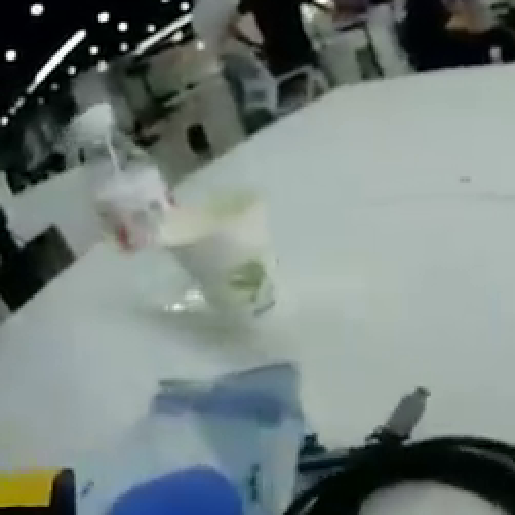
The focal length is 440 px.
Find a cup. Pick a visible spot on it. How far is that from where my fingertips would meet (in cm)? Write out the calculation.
Where the fingertips would meet: pixel (344, 463), depth ~ 12.8 cm
Cup: pixel (220, 241), depth ~ 24.5 cm
Ahead = object depth - fingertip depth = 24.5 - 12.8 = 11.7 cm
Right of the fingertips ~ -6.1 cm
Down from the fingertips ~ -8.1 cm
Total distance = sqrt(ahead**2 + right**2 + down**2) = sqrt(11.7**2 + (-6.1)**2 + (-8.1)**2) = 15.5 cm
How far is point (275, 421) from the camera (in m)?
0.19
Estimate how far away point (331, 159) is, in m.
0.54
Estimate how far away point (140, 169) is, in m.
0.30
